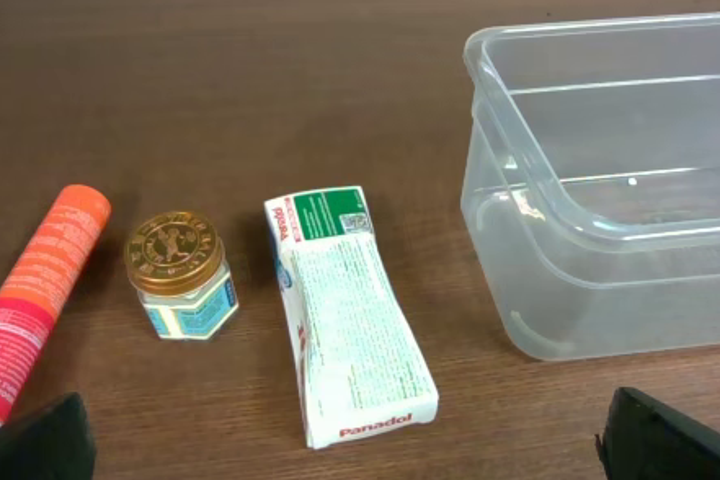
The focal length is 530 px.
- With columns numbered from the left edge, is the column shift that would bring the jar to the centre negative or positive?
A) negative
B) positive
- B)
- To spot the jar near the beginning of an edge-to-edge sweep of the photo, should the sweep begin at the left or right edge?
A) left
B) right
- A)
